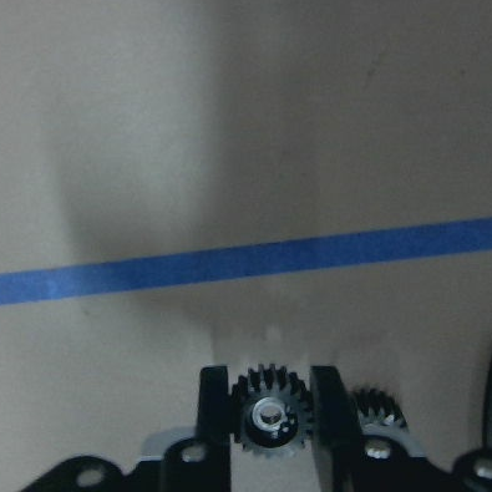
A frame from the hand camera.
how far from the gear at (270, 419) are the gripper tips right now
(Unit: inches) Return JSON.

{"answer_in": 0.5}

